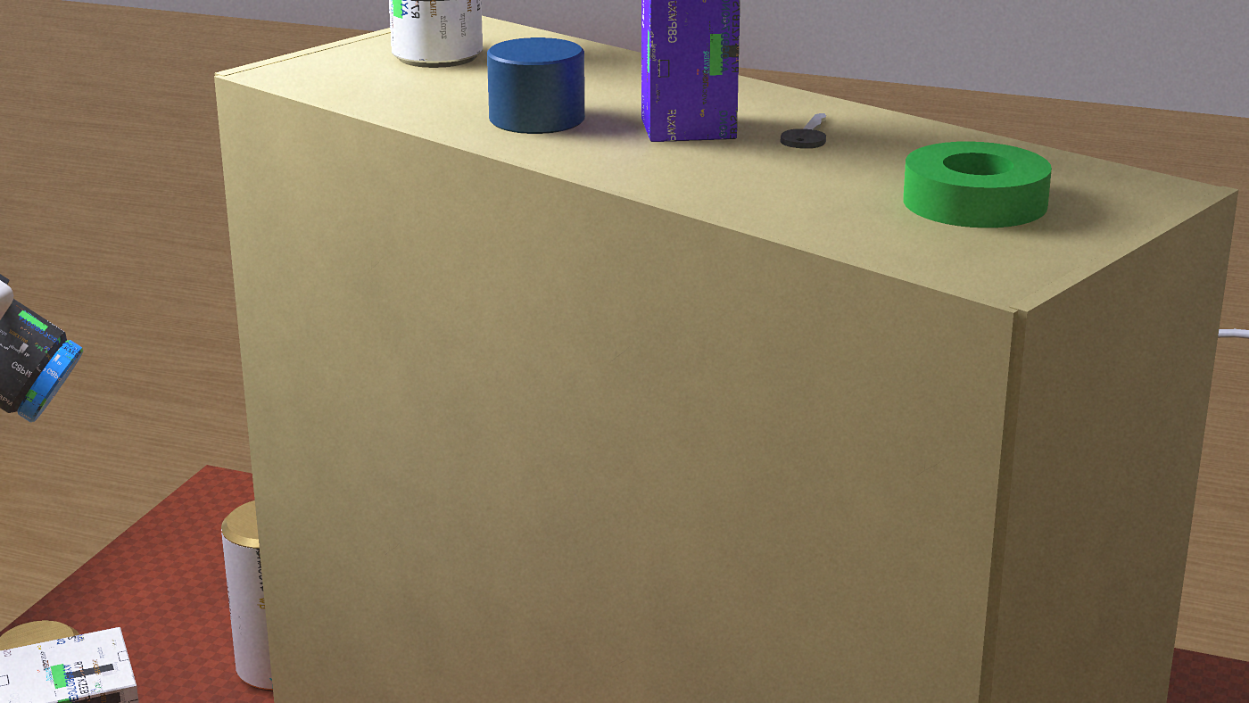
i need the depth for the cylinder at [536, 85]
(Unit: m) Answer in JSON.
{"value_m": 0.948}
i need the depth for the jar at [32, 361]
(Unit: m) Answer in JSON.
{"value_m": 1.448}
i need the depth for the key at [806, 135]
(Unit: m) Answer in JSON.
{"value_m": 0.947}
i need the depth for the spot at pixel [1176, 284]
(Unit: m) Answer in JSON.
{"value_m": 0.853}
i need the depth for the spot at pixel [133, 548]
(Unit: m) Answer in JSON.
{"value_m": 1.481}
